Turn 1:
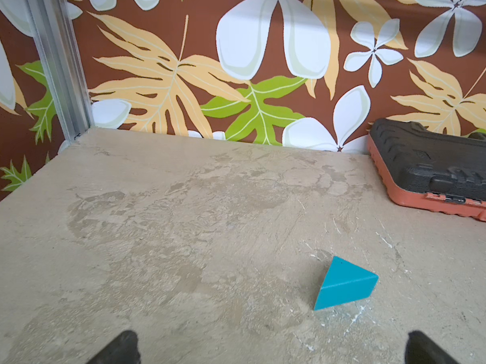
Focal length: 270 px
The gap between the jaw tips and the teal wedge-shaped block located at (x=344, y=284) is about 14.8 cm.
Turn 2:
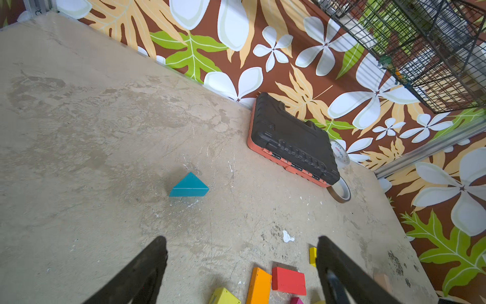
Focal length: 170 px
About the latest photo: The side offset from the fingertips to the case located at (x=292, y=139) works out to 13.1 cm right.
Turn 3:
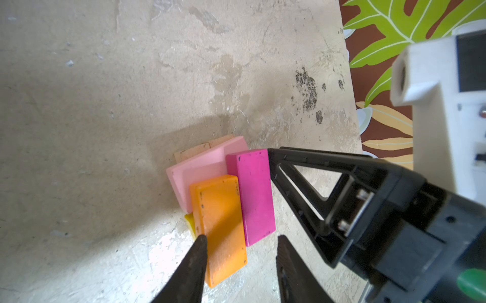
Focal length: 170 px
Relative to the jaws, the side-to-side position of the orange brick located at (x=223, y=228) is 1.1 cm left.
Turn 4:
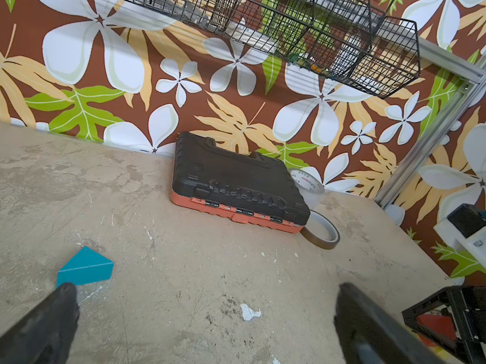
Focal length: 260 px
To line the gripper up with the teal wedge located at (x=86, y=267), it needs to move 13.2 cm left.
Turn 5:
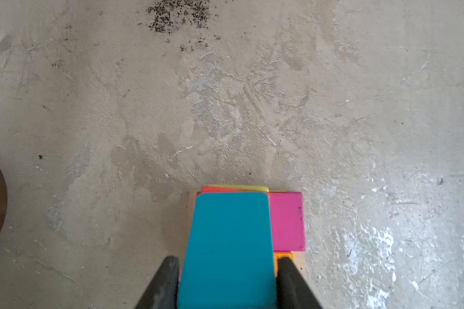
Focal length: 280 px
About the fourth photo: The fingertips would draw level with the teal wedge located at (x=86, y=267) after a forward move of 14.8 cm.
